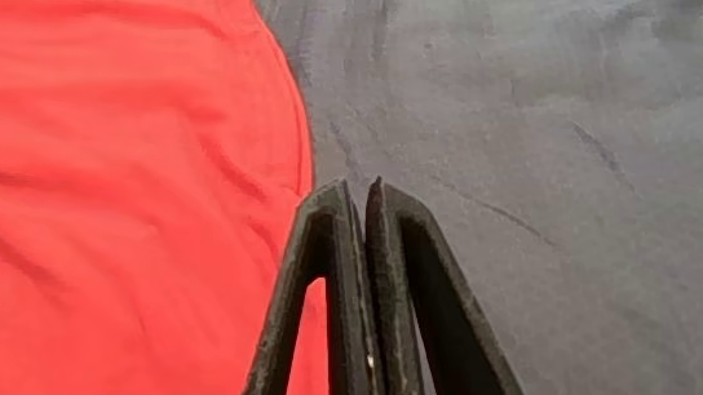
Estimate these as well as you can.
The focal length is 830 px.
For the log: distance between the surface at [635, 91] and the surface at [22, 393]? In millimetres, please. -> about 339 mm
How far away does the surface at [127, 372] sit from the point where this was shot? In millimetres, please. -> about 309 mm
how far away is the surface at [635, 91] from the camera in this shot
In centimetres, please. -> about 45.9 cm
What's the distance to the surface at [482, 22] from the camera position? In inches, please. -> about 20.1 in
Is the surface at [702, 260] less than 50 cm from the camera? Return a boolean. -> true
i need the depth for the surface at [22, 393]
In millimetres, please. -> about 305 mm
